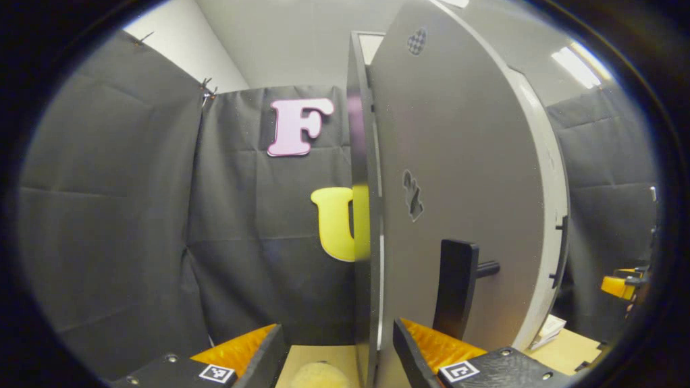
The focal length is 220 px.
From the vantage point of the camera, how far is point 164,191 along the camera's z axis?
0.599m

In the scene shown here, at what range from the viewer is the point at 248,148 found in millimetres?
867

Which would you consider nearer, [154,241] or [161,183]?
[154,241]

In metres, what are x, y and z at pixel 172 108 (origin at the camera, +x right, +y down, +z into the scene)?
(-0.726, -0.455, 0.639)

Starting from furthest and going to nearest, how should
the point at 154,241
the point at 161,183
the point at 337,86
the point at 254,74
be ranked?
the point at 254,74
the point at 337,86
the point at 161,183
the point at 154,241

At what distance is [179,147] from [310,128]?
592 mm

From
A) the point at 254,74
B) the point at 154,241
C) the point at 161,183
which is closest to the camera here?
the point at 154,241

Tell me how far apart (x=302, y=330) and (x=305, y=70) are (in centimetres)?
278.7

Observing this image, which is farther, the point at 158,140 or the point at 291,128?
the point at 291,128

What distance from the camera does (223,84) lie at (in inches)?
60.16

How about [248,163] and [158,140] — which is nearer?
[158,140]

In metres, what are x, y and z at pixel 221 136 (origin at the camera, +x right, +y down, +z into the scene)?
(-0.561, -0.319, 0.854)

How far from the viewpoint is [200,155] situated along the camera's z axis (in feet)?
2.660

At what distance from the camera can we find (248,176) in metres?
0.839

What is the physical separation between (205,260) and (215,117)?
76.3cm

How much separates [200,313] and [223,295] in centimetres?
15.0

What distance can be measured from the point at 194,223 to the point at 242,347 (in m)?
0.865

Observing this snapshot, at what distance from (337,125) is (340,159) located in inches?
7.75

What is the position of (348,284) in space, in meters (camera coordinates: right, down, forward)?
(0.016, 0.412, 0.799)

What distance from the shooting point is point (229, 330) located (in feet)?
2.144

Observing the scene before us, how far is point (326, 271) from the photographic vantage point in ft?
2.631

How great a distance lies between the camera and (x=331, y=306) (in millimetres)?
773

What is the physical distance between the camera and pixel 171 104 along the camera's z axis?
2.064ft
